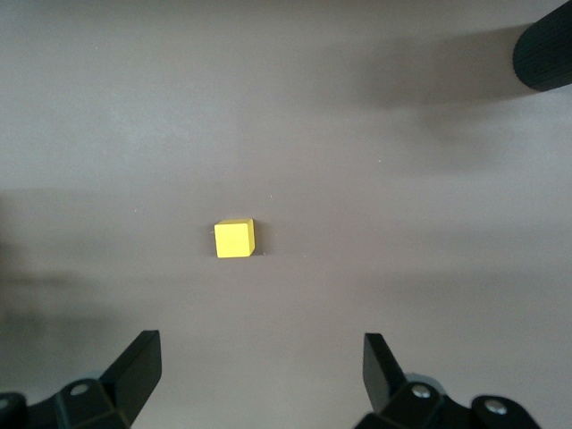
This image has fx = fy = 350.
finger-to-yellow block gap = 34 cm
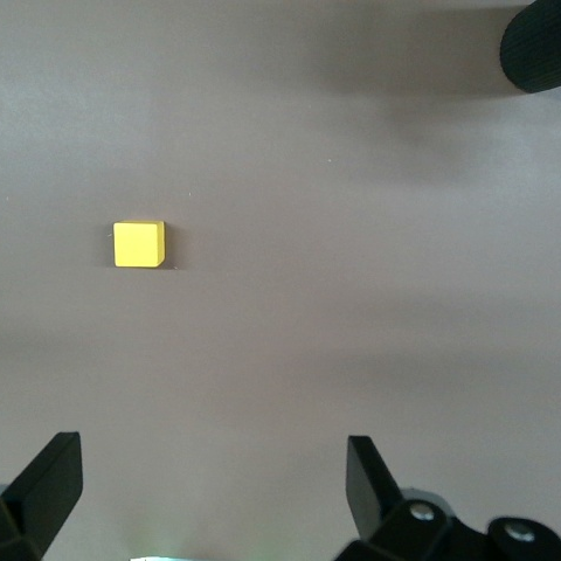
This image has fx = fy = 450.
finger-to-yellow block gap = 37 cm
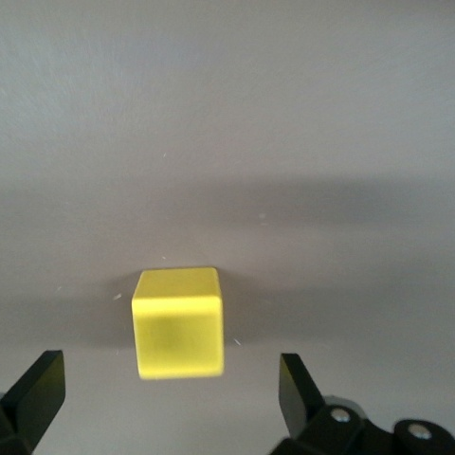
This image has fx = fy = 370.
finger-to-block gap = 4 cm
